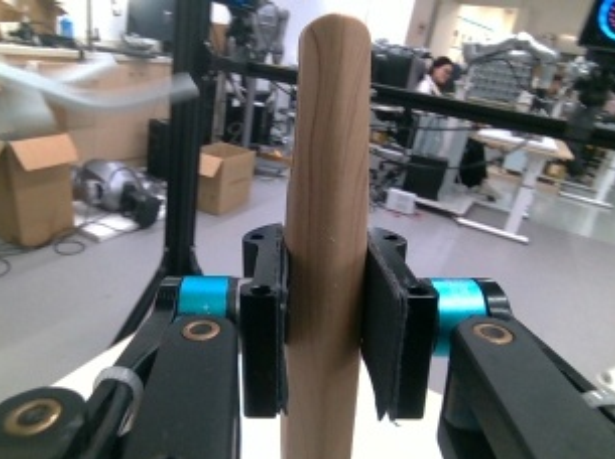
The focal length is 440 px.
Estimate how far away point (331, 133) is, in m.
0.089
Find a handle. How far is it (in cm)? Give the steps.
Location: (325, 250)
Edge pixels: (288, 248), (365, 249)
Size in the image = sqrt((365 - 288)^2 + (249 - 248)^2) = 77 px
Real size: about 1.6 cm
Distance from the camera = focal length * real size / size in the image = 440 * 1.6 / 77 = 9.1 cm
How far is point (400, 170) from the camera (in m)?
3.550
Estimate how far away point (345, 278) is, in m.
0.093
